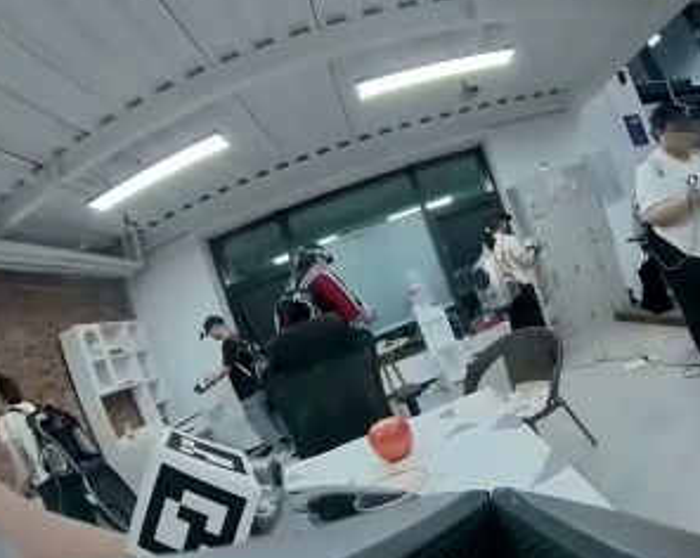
Input: Say which is more distant from the camera: pixel x=273, y=55 or pixel x=575, y=183. Tell me briefly.
Output: Pixel x=575, y=183, I'd say.
Input: Compare pixel x=301, y=195 with pixel x=585, y=239: which one is closer to the camera? Tell me briefly.
Output: Pixel x=585, y=239 is the nearer one.
Input: Tell me how far into the scene pixel x=585, y=303 sits, measured from the camera. I need it in feet. No need to be exact. Tell me briefly.
Output: Estimated at 10 ft.
